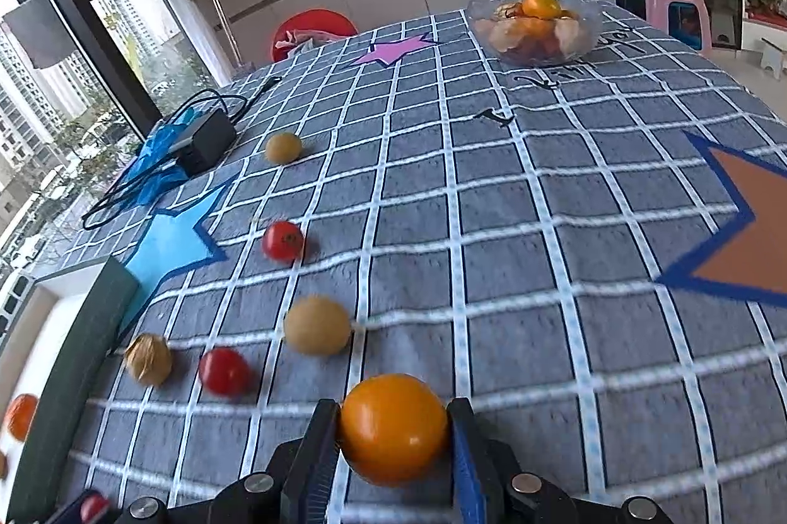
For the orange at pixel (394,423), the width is 3 centimeters.
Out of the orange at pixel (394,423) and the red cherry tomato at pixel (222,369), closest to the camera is the orange.
